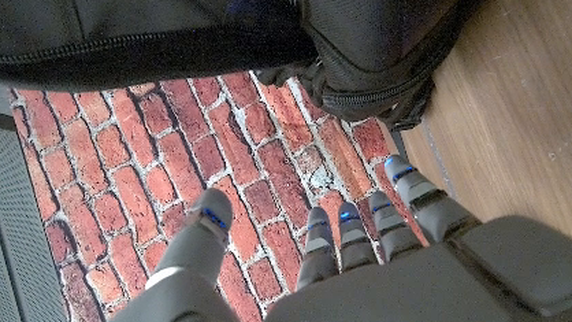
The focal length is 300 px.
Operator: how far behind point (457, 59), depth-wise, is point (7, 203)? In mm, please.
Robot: 1235
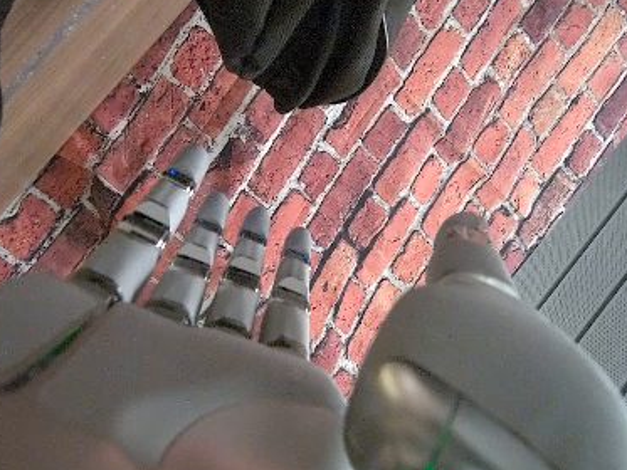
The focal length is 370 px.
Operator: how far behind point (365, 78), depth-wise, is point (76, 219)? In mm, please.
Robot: 351
